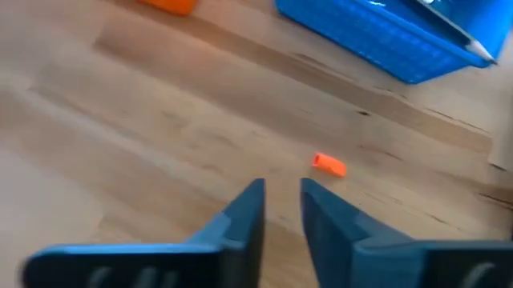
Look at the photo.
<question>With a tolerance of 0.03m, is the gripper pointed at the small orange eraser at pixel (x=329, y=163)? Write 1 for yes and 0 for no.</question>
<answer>0</answer>
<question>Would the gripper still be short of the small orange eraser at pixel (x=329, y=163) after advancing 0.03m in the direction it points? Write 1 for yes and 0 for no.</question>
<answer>1</answer>
